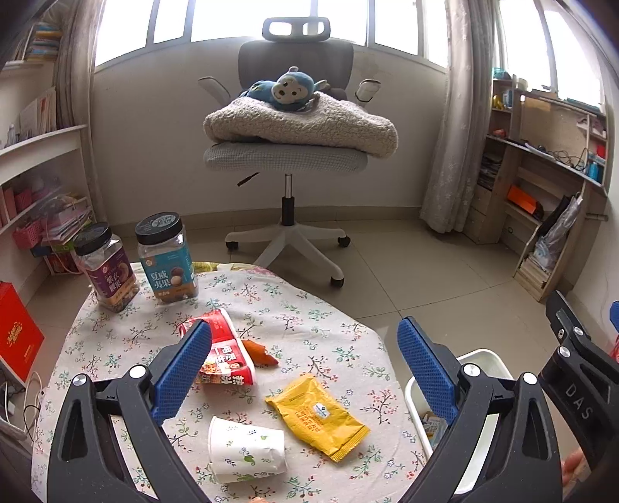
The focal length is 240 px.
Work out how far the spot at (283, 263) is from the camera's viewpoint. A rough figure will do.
101cm
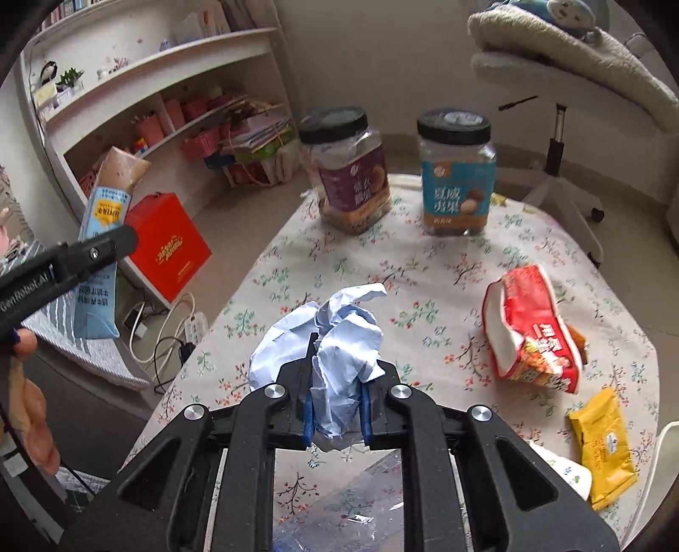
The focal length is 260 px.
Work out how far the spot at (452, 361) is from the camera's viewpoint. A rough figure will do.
23cm
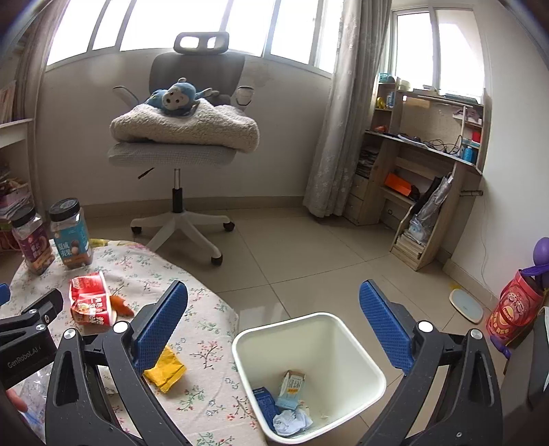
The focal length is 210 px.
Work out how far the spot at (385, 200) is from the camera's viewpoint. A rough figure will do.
157cm
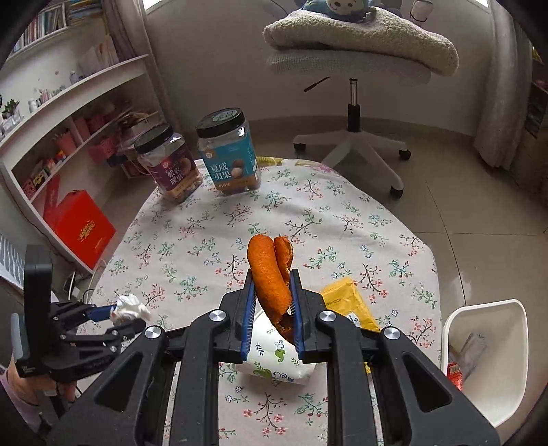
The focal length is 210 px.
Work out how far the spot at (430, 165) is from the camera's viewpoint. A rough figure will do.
81cm
